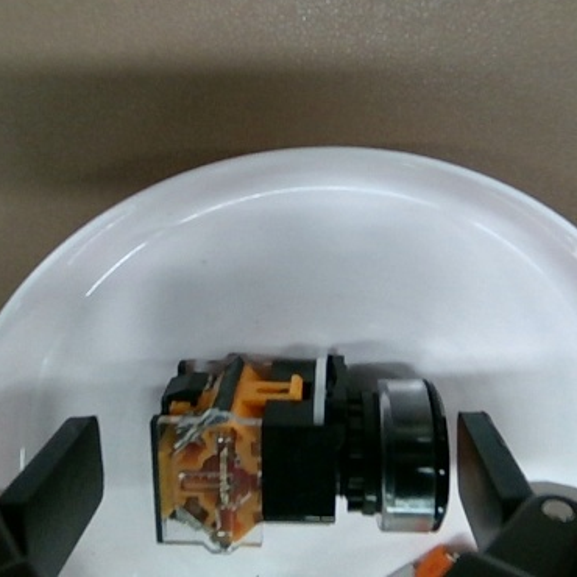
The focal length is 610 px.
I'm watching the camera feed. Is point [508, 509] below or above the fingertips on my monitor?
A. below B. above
A. below
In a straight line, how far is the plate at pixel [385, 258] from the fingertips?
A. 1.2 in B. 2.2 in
B. 2.2 in
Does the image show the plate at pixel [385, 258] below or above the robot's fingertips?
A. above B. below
A. above
